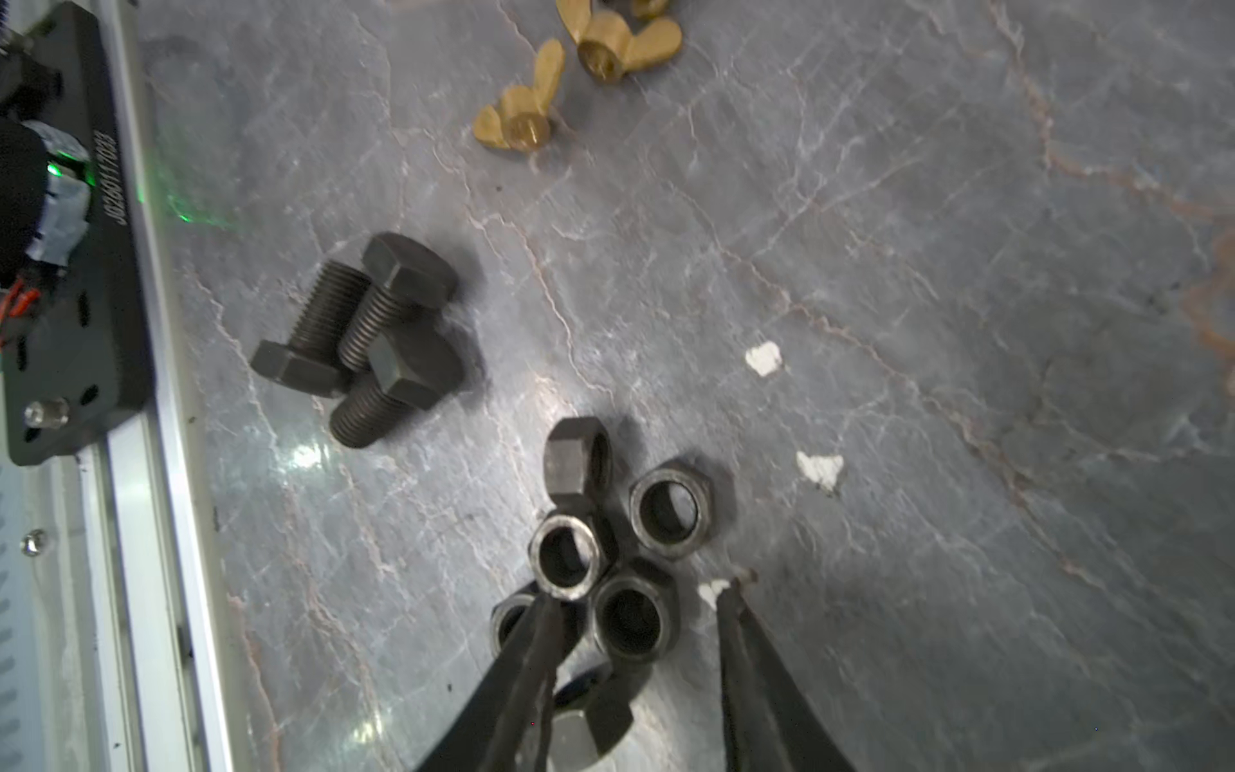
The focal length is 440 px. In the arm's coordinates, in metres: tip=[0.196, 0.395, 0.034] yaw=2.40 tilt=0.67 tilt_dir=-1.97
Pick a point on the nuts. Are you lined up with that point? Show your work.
Nuts: at (605, 554)
Where the gripper would land, going straight down: (640, 606)
Error right in the picture ~ -0.009 m
Error up in the picture ~ 0.010 m
Picture right, in the arm's axes = (cos(yaw), sin(yaw)) = (cos(2.40), sin(2.40)) = (-0.737, 0.675)
Picture up, in the arm's axes = (-sin(yaw), cos(yaw)) = (-0.675, -0.737)
Move = error right * picture right + error up * picture up = -0.009 * (-0.737, 0.675) + 0.010 * (-0.675, -0.737) = (0.000, -0.013) m
New position = tip + move = (0.196, 0.395) + (0.000, -0.013) = (0.196, 0.382) m
Distance to move = sqrt(0.000**2 + (-0.013)**2) = 0.013 m
Lined up (within 0.02 m)? 0.013 < 0.02, so yes
